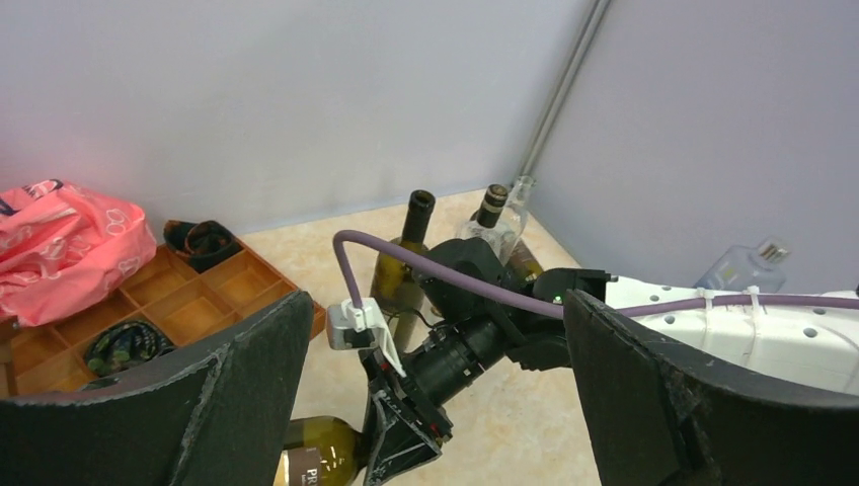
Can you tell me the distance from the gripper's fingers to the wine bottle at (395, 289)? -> 40.8 centimeters
